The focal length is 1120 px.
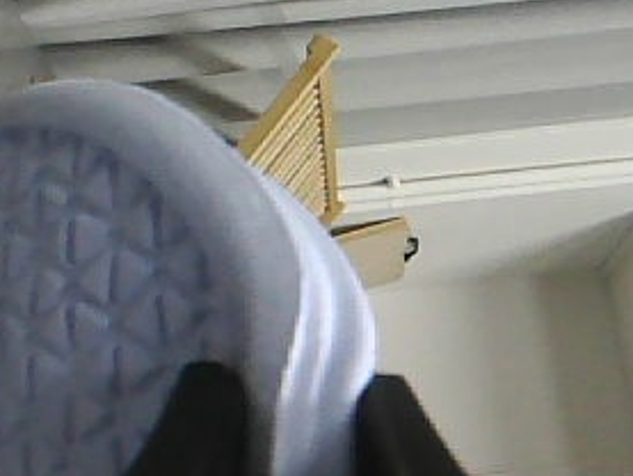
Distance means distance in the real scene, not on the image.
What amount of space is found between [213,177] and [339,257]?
0.059 feet

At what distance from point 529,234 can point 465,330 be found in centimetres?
28.1

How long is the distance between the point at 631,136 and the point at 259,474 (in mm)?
1346

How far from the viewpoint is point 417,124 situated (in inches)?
51.45

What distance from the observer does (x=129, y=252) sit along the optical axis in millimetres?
135

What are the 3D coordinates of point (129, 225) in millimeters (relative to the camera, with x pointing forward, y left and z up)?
(136, 23, 2)

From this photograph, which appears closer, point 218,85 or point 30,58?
point 30,58

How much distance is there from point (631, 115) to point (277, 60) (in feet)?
1.490

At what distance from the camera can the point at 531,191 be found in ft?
4.842

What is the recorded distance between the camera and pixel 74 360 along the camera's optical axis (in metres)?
0.141

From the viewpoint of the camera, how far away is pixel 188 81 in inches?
45.94

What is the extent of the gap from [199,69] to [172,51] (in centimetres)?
4.5

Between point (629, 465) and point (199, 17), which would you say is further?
point (629, 465)

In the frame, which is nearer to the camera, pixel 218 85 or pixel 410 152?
pixel 218 85

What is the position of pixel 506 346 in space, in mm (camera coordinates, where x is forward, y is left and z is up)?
(1938, -321, -182)

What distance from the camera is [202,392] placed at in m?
0.108

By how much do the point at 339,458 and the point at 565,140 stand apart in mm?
1316

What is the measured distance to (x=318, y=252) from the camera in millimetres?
117

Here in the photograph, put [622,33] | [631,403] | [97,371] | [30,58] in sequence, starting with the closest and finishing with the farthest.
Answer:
1. [97,371]
2. [30,58]
3. [622,33]
4. [631,403]

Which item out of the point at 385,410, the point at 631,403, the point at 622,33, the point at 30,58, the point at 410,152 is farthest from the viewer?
the point at 631,403

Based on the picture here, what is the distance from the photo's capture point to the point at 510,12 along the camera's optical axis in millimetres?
1099

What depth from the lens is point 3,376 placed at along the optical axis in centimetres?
15.1

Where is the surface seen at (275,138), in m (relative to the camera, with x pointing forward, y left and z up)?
(0.994, 0.037, 0.088)
